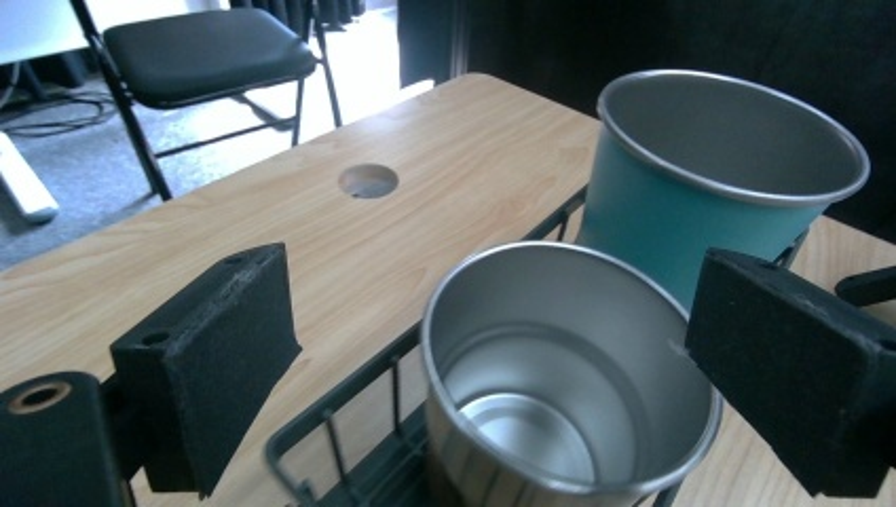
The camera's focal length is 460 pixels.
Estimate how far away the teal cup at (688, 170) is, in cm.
14.3
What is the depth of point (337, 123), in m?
1.109
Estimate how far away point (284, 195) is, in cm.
36.5
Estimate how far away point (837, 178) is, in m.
0.146
